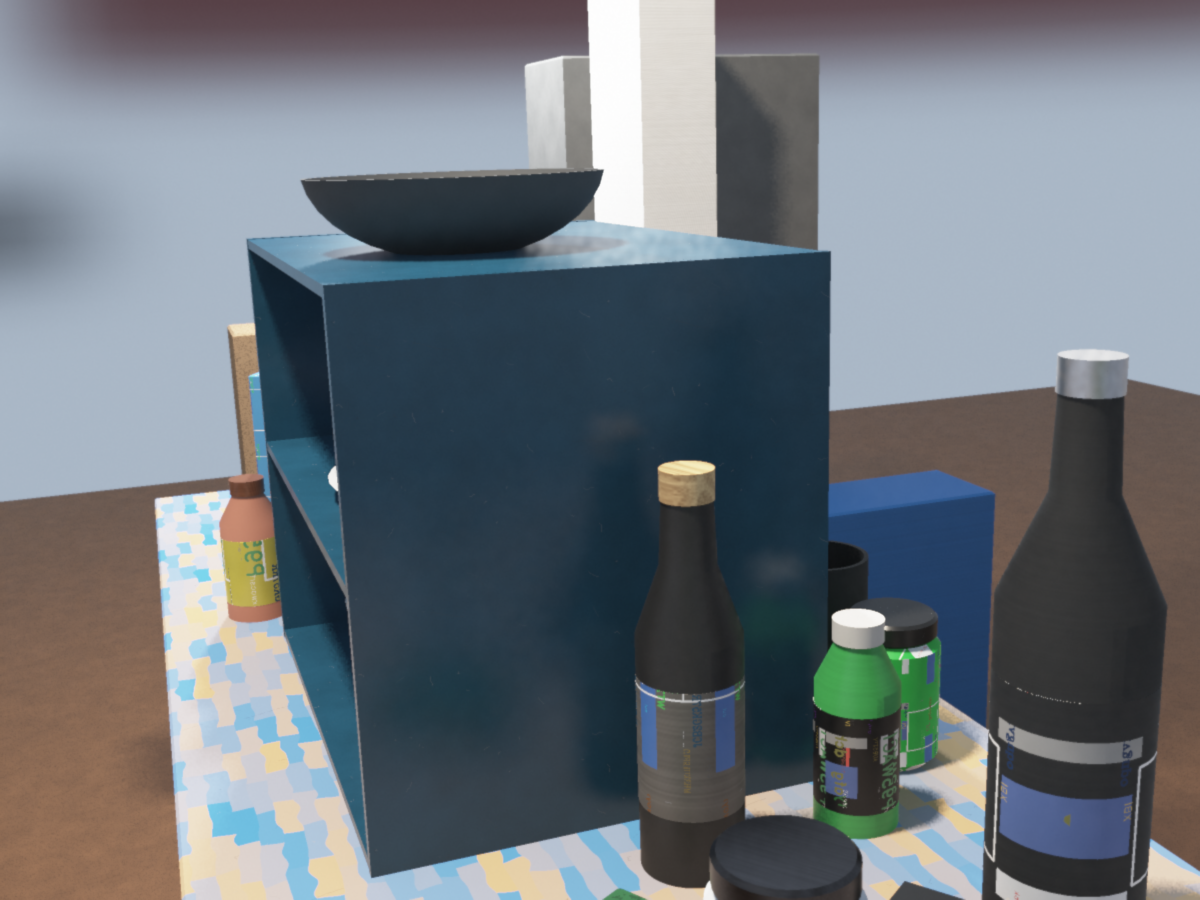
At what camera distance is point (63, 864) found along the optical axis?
7.867ft

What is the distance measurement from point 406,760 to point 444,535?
0.429ft

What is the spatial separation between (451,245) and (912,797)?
1.457 ft

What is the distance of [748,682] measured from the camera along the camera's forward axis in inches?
31.18

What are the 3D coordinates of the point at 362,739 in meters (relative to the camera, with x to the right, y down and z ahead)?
(-0.131, 0.159, 0.712)

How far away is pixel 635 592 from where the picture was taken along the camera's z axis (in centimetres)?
75.2

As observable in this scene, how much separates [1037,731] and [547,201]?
412 millimetres

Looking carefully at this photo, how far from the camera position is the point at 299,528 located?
1083 mm

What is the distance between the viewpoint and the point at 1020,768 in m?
0.601

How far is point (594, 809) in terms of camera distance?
0.773 m

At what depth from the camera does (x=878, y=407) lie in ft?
20.154

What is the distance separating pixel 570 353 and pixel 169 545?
80.8cm

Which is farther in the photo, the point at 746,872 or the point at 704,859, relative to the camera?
the point at 704,859

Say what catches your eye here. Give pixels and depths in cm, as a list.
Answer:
- bottle (249,552): 112.0 cm

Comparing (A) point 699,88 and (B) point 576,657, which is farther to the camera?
(A) point 699,88

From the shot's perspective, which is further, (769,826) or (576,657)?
(576,657)

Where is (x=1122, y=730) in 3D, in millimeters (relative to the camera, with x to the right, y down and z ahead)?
(234, 126, 580)

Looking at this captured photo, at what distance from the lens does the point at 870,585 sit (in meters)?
2.164
